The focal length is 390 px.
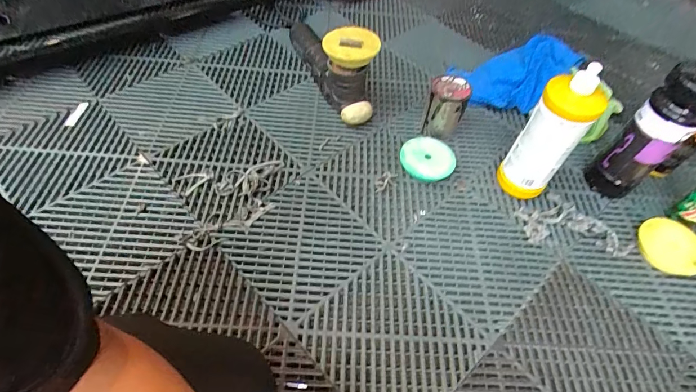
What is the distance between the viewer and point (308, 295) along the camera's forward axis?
1.815 ft

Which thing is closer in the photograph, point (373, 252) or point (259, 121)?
point (373, 252)

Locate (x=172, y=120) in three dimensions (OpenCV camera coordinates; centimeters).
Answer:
(-33.9, -14.5, 75.4)

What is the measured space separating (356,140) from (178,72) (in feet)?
1.34

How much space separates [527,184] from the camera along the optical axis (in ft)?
2.16

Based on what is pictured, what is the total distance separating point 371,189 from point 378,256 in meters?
0.13

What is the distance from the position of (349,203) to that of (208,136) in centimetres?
29.9

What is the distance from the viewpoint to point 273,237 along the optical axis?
0.60 meters

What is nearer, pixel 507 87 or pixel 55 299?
pixel 55 299

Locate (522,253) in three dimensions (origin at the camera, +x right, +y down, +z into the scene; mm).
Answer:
(278, 92, 625)

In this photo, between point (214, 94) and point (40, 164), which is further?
point (214, 94)

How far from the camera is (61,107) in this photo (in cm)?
74.0

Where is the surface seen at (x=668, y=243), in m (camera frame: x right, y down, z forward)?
(0.510, 0.075, 0.622)

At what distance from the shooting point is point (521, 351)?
529 mm

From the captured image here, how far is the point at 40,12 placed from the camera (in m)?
0.91

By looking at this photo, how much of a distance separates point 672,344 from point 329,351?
19.13 inches

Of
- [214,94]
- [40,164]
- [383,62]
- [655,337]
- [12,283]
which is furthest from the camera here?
[383,62]

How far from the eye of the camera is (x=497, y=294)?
0.58m

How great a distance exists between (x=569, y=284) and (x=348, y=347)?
35.5cm

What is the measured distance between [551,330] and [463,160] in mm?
325

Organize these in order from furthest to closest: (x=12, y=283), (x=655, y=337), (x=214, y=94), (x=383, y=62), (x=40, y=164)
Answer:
(x=383, y=62) → (x=214, y=94) → (x=40, y=164) → (x=655, y=337) → (x=12, y=283)

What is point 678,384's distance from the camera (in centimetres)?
51.9

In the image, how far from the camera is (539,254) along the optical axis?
0.63 m
